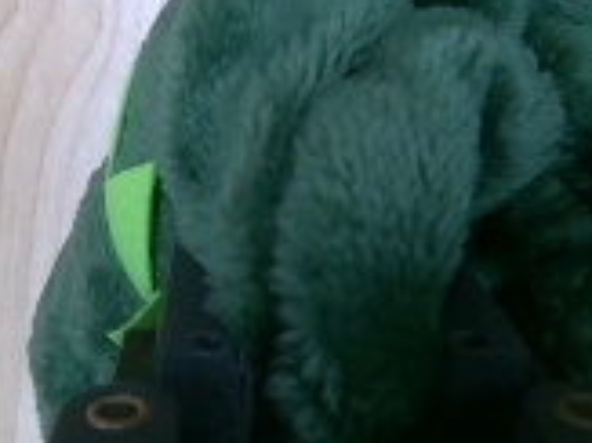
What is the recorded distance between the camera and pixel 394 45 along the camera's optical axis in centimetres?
8.1

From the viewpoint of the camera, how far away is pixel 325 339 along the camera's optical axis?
0.263ft

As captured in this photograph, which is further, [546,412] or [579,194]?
[579,194]

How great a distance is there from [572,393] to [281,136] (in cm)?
3.8

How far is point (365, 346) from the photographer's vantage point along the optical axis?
80 millimetres

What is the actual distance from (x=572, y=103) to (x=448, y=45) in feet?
0.065

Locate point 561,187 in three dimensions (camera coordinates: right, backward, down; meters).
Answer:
(0.031, -0.097, -0.004)

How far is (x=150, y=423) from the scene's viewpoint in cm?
7.0

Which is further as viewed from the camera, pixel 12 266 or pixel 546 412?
pixel 12 266

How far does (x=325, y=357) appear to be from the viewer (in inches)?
3.17

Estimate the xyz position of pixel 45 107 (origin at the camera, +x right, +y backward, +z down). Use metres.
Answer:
(-0.070, -0.215, -0.032)

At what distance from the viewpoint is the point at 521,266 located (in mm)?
100

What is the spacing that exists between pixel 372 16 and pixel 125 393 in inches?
1.79

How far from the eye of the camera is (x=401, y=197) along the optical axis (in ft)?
0.252

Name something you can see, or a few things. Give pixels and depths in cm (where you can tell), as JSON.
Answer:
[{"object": "cloth", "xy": [401, 223], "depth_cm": 7.7}, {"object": "bright green tag", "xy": [132, 216]}]

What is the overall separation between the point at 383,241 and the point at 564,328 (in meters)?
0.032

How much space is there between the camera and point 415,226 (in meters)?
0.077

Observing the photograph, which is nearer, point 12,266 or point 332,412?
point 332,412
